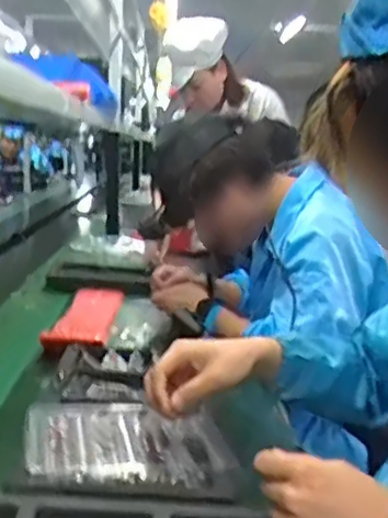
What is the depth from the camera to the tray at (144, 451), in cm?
79.4
